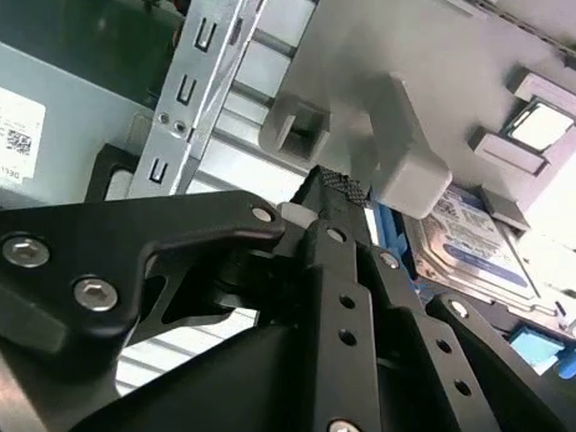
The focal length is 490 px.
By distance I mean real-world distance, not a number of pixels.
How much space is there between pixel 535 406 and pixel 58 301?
86mm

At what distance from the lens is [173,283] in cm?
9.7

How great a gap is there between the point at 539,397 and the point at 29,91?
0.689 ft

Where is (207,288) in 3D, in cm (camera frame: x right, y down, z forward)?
(-1.7, 1.6, 10.8)

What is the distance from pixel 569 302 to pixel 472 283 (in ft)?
0.82

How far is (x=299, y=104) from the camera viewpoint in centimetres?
34.9

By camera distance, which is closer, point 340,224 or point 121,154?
point 340,224

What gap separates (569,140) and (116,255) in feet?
1.21

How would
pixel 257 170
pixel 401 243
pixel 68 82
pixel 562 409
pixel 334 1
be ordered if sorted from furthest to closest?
pixel 257 170 > pixel 334 1 > pixel 401 243 > pixel 68 82 > pixel 562 409

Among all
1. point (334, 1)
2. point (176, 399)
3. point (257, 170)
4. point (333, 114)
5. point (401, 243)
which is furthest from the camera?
point (257, 170)

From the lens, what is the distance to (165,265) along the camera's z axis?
92 mm

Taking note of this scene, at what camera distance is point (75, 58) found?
8.35 inches

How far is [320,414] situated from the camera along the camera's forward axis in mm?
64

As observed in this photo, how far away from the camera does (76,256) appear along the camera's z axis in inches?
3.00

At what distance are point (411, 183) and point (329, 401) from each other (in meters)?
0.17

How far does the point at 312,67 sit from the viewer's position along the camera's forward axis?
0.34 m

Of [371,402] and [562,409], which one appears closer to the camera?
[371,402]

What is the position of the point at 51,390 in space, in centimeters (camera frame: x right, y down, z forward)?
(-3.2, 2.4, 6.7)

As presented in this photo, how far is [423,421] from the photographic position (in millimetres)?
80

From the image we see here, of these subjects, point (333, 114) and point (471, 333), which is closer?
point (471, 333)

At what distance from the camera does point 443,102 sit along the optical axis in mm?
348

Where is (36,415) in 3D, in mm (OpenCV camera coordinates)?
(-32, 26, 63)

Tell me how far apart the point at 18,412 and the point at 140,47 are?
0.732 feet
